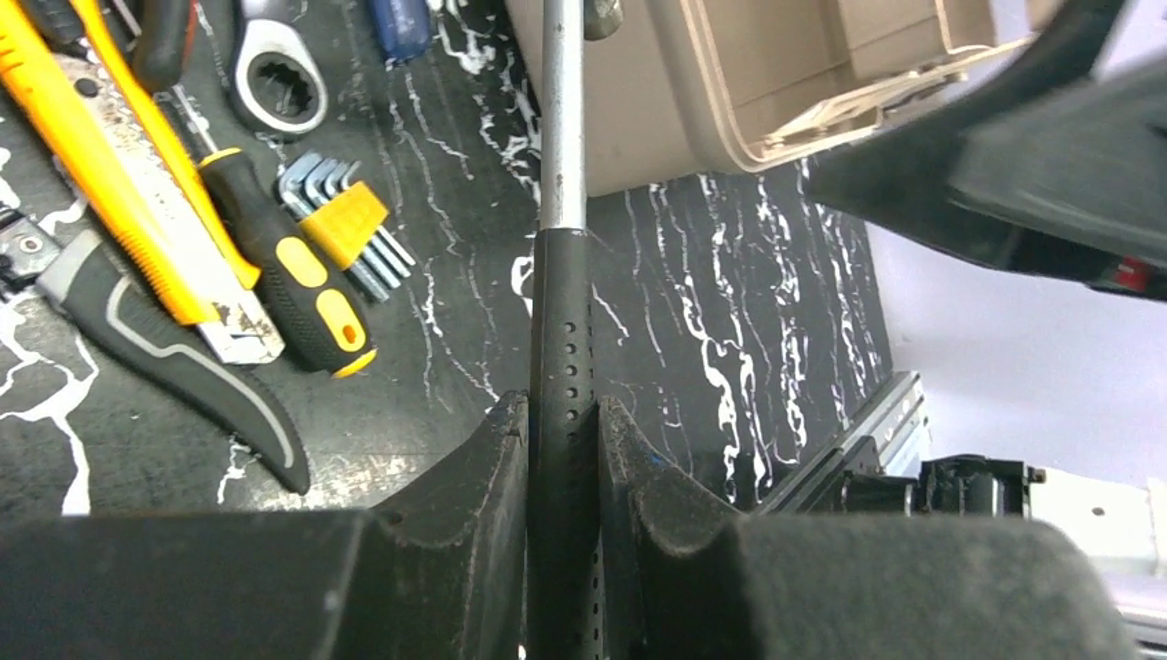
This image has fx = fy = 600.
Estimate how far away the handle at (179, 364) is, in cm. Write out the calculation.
True size ≈ 10.1 cm
Opposite edges: (59, 256), (309, 482)
Size in the image = √((309 − 59)² + (482 − 256)²) = 337 px
Distance from the camera = focal length × true size / size in the image = 600 × 10.1 / 337 = 18.0 cm
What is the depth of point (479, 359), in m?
0.275
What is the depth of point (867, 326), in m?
0.654
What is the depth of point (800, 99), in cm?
40.1
